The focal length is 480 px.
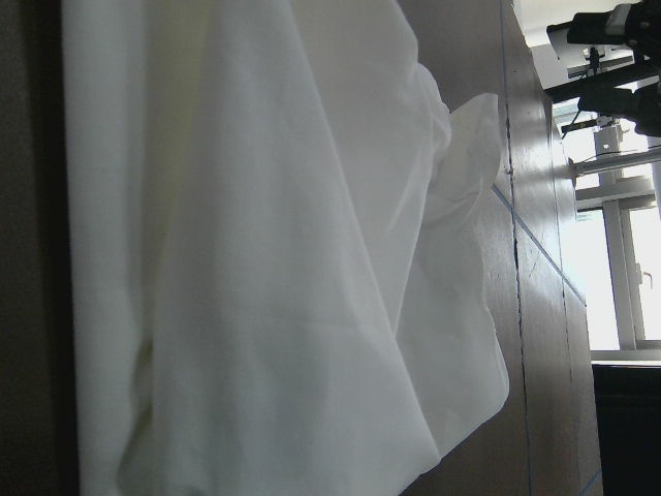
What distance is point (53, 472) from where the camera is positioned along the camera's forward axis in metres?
0.121

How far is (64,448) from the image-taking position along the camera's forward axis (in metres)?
0.124

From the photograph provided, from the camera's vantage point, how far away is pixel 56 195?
0.129 m

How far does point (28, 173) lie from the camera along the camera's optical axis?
0.124 m

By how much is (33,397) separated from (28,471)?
0.058 feet

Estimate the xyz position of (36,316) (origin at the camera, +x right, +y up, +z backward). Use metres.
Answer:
(-0.075, -0.017, -0.122)

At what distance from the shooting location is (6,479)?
11.2 centimetres

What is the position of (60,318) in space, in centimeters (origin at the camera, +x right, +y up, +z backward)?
(-7.1, -1.8, -12.7)

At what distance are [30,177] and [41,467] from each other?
74mm

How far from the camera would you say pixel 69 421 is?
0.126 m

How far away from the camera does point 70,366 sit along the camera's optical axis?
0.127 meters

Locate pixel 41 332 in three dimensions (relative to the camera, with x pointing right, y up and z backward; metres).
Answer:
(-0.074, -0.021, -0.122)

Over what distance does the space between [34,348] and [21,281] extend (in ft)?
0.057

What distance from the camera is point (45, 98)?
5.10 inches

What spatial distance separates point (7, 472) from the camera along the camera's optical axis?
11.3cm
